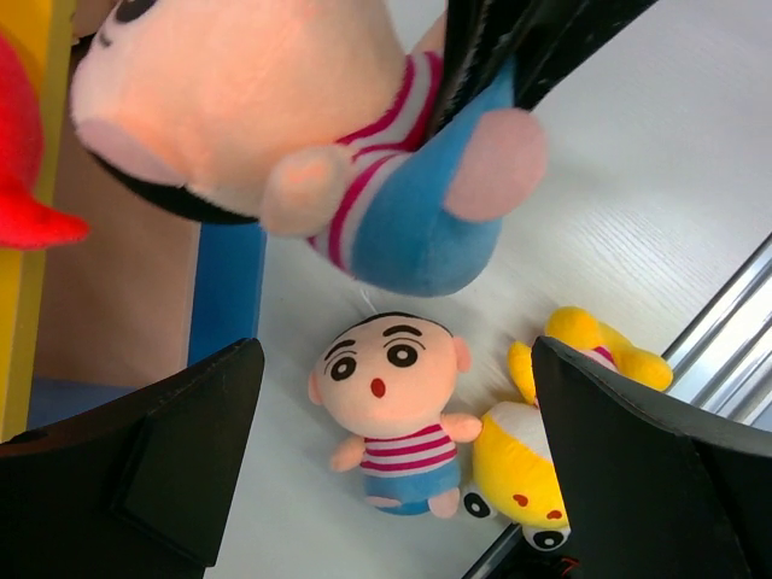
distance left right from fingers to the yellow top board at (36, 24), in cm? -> 15.6 to the left
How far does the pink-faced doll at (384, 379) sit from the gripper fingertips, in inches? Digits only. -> 8.5
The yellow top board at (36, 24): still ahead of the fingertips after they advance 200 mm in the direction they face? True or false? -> false
